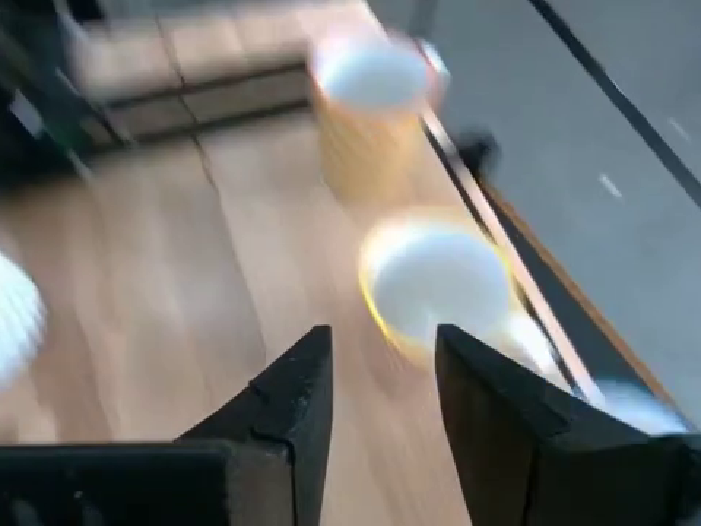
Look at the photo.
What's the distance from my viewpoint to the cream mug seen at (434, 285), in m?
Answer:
0.289 metres.
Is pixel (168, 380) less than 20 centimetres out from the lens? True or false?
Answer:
False.
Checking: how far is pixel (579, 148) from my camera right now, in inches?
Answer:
65.7 inches.
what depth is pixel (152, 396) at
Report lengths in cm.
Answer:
35.8 centimetres.
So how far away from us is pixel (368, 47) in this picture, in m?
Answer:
0.346 metres.
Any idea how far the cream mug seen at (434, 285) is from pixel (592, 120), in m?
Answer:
1.762 metres.
